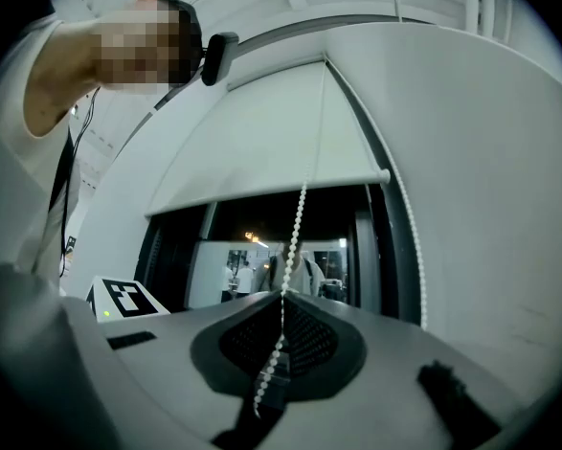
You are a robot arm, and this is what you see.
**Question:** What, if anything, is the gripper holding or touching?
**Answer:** A white beaded cord

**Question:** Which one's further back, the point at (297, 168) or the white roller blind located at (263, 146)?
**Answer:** Farther: the white roller blind located at (263, 146)

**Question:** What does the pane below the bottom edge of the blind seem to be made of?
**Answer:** Glass

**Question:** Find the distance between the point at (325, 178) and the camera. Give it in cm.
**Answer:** Around 22.5 cm.

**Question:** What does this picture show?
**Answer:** A fisheye view from a gripper facing a partly lowered white roller blind over a dark window, with a beaded cord hanging in front and a person with a pixelated face leaning in at the upper left.

